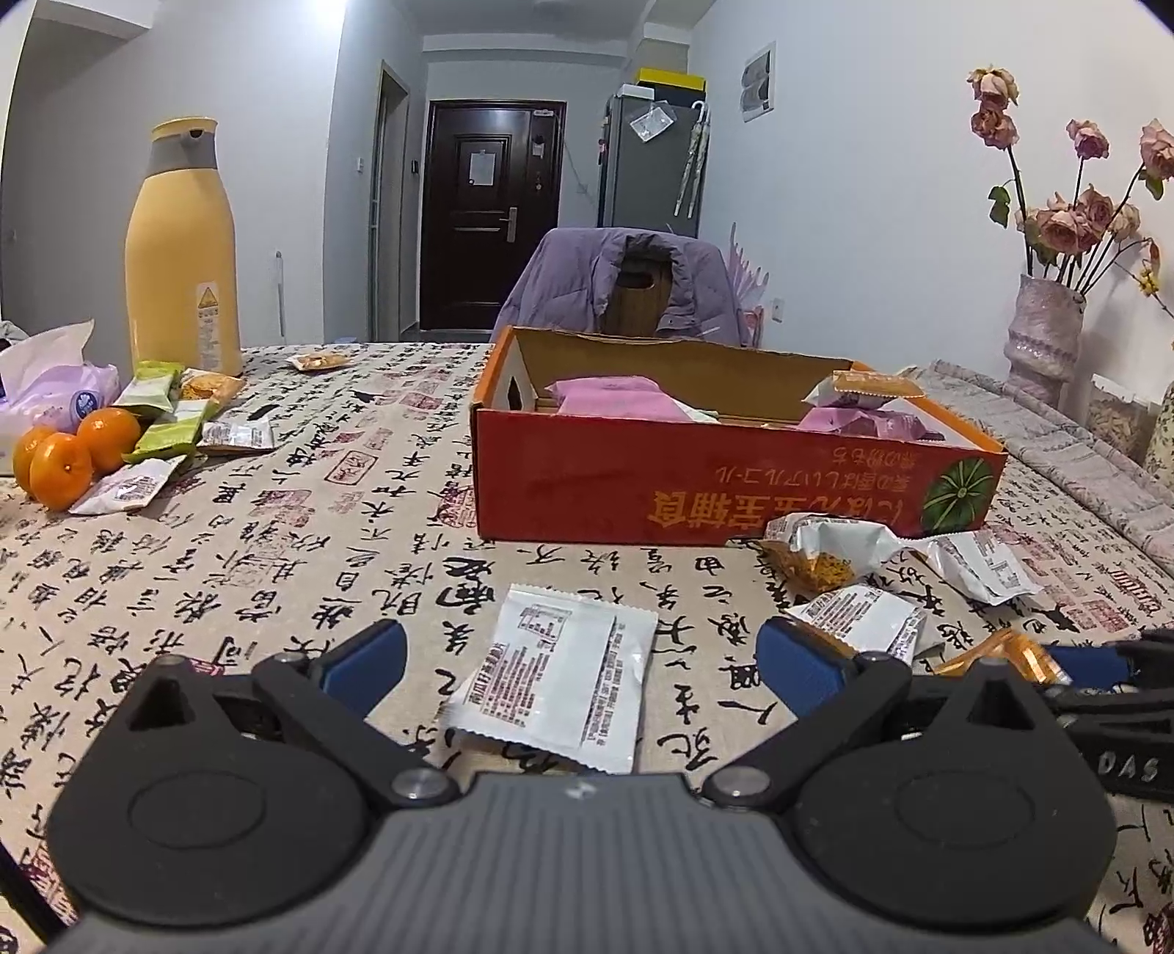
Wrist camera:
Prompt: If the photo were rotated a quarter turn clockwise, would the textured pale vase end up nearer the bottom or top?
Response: Bottom

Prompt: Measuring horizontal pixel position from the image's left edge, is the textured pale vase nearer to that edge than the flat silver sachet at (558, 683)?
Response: No

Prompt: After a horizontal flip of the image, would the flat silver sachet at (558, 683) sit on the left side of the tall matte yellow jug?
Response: Yes

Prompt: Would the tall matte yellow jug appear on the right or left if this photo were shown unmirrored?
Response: Left

